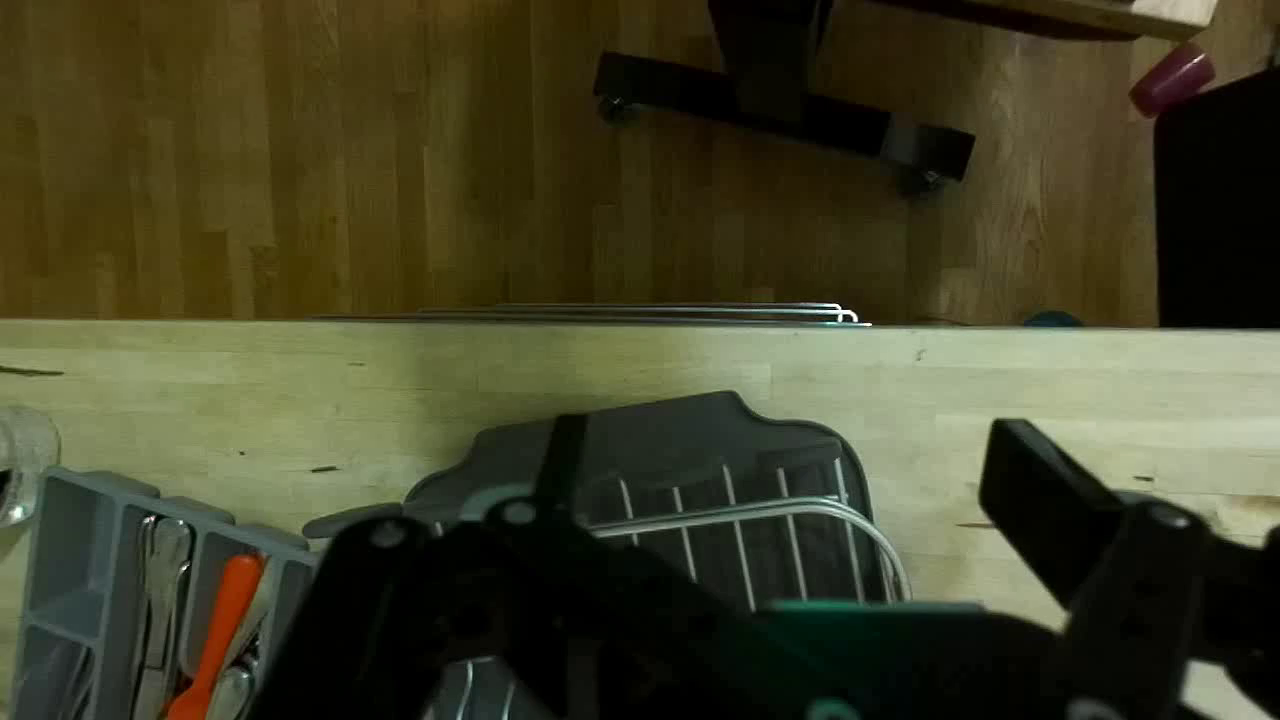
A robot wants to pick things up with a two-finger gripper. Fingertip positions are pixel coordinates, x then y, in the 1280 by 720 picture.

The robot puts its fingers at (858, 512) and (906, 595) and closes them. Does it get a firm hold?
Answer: No

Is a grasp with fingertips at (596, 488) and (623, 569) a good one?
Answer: No

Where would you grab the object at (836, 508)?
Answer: [[748, 533], [755, 477]]

